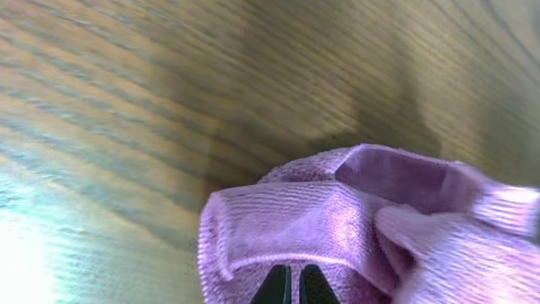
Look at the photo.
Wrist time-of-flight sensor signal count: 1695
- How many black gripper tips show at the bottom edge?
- Two black gripper tips show at the bottom edge.
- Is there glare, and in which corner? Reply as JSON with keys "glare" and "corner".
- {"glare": true, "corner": "bottom left"}
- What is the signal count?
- The time-of-flight sensor's signal count is 1695.
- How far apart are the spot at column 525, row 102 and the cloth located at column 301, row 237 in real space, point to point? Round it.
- 10 in.
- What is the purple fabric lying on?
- a wood-grain surface
